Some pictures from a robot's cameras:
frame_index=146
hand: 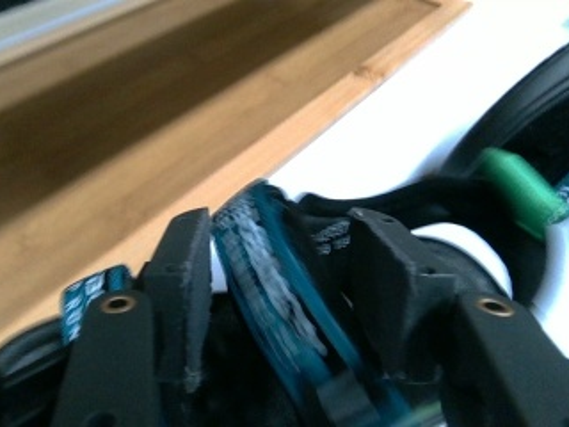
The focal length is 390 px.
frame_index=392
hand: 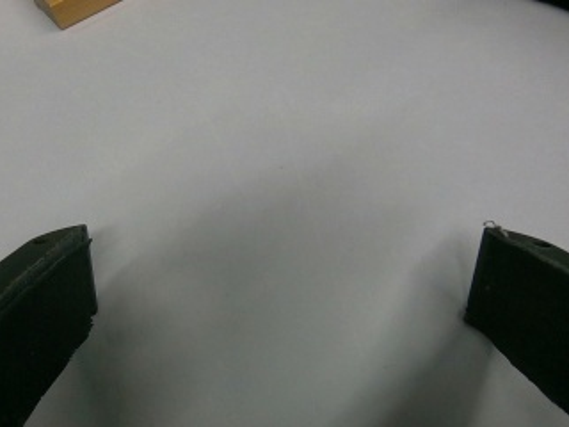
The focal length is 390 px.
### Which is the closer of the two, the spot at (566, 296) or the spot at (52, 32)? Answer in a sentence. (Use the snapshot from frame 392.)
Comparing the spot at (566, 296) with the spot at (52, 32), the nearer to the camera is the spot at (566, 296).

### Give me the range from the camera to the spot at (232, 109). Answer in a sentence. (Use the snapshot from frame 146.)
The range from the camera to the spot at (232, 109) is 10.0 in.

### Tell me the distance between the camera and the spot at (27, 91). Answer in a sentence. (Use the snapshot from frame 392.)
The camera sees the spot at (27, 91) at a depth of 5.0 in.

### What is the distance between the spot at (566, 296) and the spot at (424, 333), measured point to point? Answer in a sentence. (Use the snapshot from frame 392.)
A straight line from the spot at (566, 296) to the spot at (424, 333) would be 1.2 in long.

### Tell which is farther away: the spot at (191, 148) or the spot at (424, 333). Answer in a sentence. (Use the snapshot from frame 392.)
Comparing how far the spot at (191, 148) and the spot at (424, 333) are from the camera, the farther is the spot at (191, 148).

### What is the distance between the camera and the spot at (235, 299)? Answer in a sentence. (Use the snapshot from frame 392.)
Along the camera's viewing axis, the spot at (235, 299) is 4.2 in out.

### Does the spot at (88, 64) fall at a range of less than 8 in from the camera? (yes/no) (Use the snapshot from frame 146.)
No

